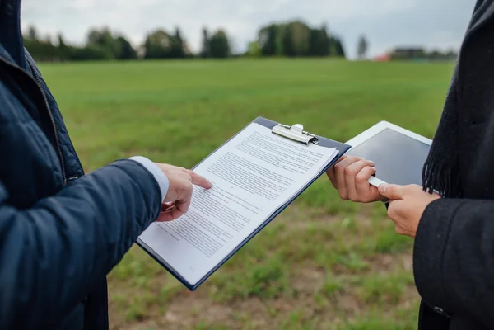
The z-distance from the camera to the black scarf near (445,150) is 93.2 centimeters.
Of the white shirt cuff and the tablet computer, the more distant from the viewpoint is the tablet computer.
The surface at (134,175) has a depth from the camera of 87.3 centimeters.
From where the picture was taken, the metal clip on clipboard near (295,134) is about 109.7 centimeters away.
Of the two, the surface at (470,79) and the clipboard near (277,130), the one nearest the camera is the surface at (470,79).
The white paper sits 103.6 centimeters from the camera.
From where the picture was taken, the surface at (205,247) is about 97.6 centimeters away.
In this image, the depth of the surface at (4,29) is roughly 85.4 centimeters.
